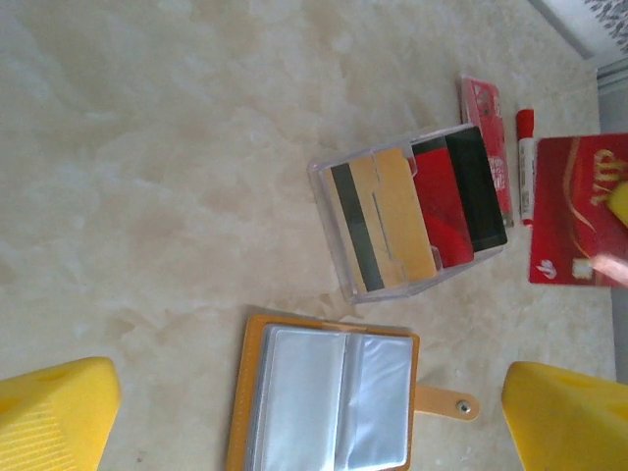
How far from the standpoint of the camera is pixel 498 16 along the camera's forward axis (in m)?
0.477

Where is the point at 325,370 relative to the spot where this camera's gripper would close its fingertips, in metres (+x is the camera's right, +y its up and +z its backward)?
(0.011, -0.053, -0.161)

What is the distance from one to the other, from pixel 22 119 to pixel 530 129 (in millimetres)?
503

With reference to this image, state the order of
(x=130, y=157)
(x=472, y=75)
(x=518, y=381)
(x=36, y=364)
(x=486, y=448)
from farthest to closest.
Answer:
(x=472, y=75) → (x=486, y=448) → (x=130, y=157) → (x=36, y=364) → (x=518, y=381)

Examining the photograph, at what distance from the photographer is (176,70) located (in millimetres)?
223

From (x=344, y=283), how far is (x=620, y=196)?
168mm

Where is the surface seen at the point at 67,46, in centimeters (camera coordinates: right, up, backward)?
(-12.0, 9.6, -19.0)

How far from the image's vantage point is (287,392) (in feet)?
0.771

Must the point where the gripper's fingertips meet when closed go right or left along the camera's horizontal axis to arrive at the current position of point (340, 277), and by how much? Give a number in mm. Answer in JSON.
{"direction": "right", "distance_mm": 23}

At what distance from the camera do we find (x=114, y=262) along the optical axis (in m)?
0.194

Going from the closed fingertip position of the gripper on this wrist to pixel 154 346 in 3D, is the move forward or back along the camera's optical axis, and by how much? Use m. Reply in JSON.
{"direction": "forward", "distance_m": 0.108}

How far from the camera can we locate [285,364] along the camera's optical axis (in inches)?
9.28

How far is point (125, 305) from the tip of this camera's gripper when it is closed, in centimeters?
13.8

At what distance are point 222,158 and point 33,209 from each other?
101 millimetres

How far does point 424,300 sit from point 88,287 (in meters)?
0.260

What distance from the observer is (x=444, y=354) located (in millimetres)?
348

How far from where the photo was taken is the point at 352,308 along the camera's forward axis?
0.288 metres

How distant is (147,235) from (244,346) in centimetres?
8.4

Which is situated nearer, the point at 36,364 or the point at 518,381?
the point at 518,381

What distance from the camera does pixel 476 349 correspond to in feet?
1.244

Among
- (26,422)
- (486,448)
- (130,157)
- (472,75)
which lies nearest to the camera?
(26,422)

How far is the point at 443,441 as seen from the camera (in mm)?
337

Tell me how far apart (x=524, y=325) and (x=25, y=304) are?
1.547 ft

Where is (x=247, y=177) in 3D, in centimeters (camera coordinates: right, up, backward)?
(-3.8, 3.9, -24.5)

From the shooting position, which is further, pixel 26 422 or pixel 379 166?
pixel 379 166

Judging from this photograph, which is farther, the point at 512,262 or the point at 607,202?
the point at 512,262

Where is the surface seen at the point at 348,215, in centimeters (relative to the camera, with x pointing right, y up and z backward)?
(2.9, 1.6, -27.2)
